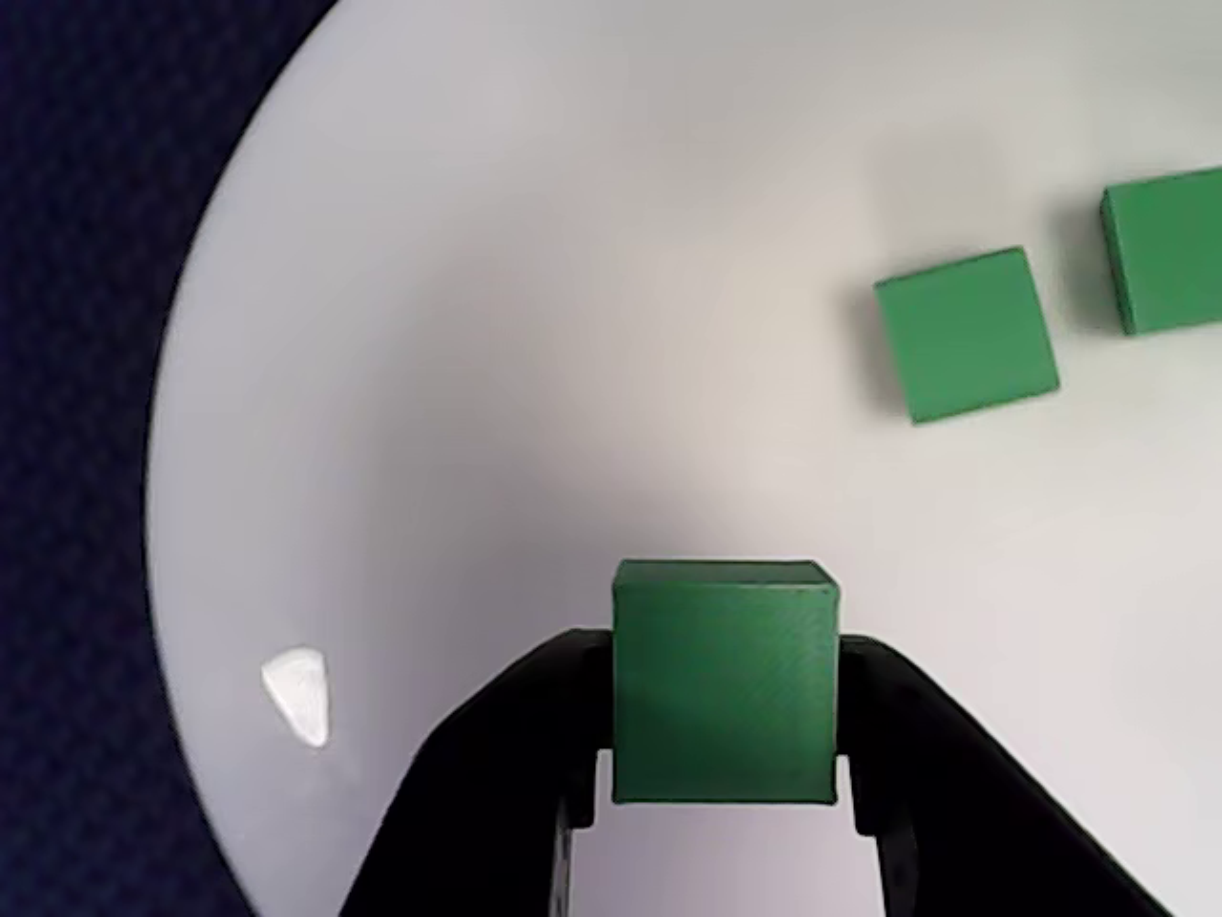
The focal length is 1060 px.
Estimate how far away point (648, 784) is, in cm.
10.3
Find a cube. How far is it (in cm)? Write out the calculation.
Location: (728, 648)
Edges: (616, 680), (836, 683)
Span in pixels = √((836 - 616)² + (683 - 680)²) = 220 px
Physical span ≈ 2.2 cm
Depth = focal length · physical span / span in pixels = 1060 · 2.2 / 220 = 10.6 cm
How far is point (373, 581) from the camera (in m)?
0.19
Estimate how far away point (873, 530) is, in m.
0.16
